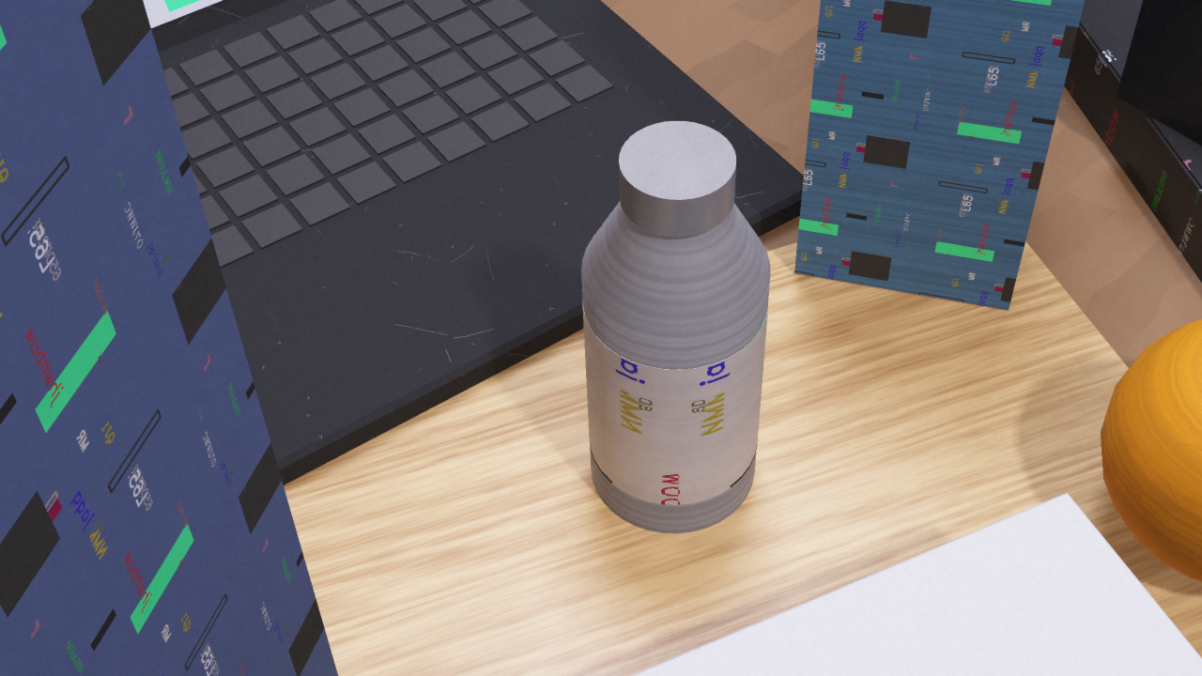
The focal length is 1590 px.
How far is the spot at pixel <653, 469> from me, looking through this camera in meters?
0.463 metres
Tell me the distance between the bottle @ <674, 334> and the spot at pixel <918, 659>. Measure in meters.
0.103 metres
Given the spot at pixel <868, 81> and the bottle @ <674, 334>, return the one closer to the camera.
The bottle @ <674, 334>
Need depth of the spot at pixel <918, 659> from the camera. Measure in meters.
0.384 metres
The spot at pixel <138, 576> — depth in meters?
0.297 metres
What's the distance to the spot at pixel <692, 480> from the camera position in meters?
0.466 metres
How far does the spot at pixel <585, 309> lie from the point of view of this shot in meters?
0.440 metres
